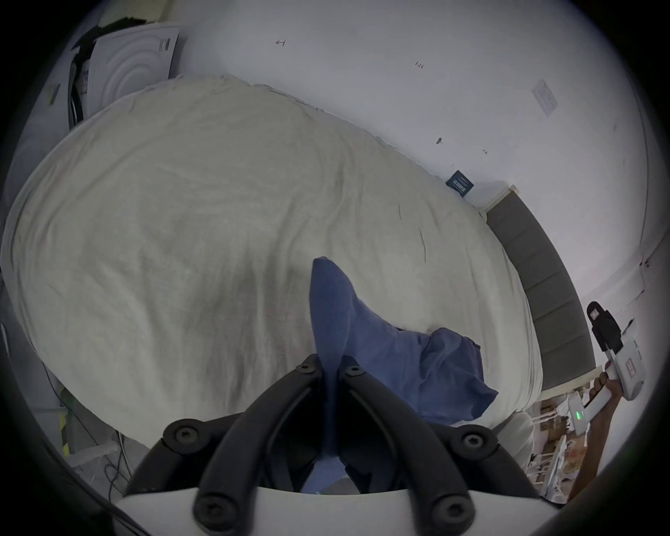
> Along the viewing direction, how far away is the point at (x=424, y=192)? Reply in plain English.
Around 64.6 cm.
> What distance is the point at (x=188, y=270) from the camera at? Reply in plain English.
I'd say 18.8 cm.
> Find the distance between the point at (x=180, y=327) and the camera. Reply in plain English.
Close to 15.9 cm.
